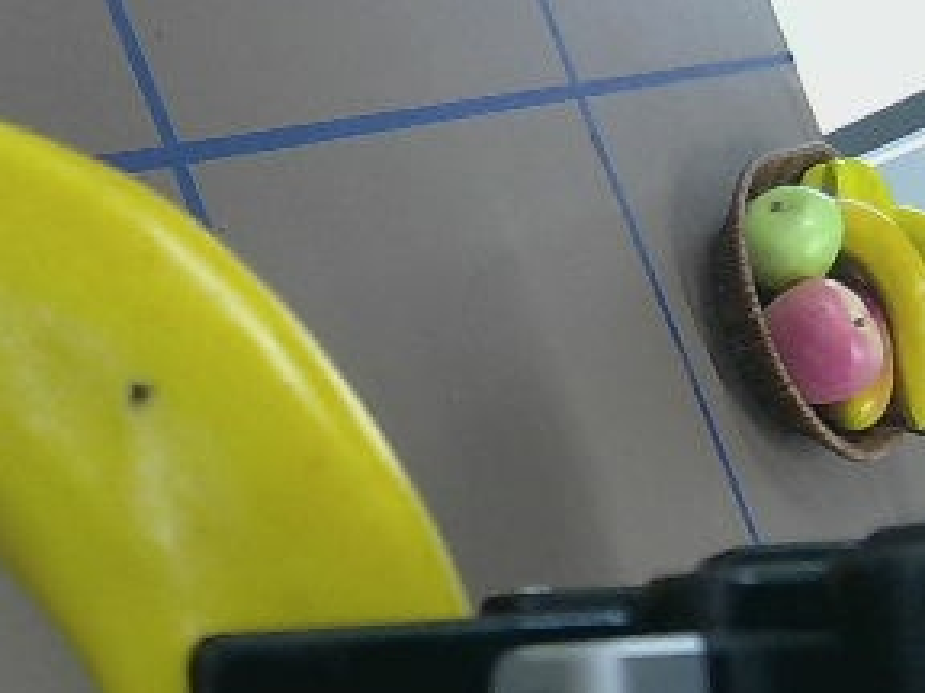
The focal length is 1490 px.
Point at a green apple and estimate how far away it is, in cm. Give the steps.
Pixel: (788, 219)
Opposite edges: (743, 239), (839, 239)
Size in pixels = 839 - 743 = 96 px
Real size: about 6.3 cm
Distance from the camera = focal length * real size / size in pixels = 1490 * 6.3 / 96 = 97.8 cm
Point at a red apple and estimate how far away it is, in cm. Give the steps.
Pixel: (823, 328)
Opposite edges: (800, 282), (854, 392)
Size in pixels = sqrt((854 - 800)^2 + (392 - 282)^2) = 123 px
Real size: about 8.2 cm
Distance from the camera = focal length * real size / size in pixels = 1490 * 8.2 / 123 = 99.3 cm
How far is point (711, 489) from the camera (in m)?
0.953
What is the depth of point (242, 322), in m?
0.157
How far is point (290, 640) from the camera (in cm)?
13.6
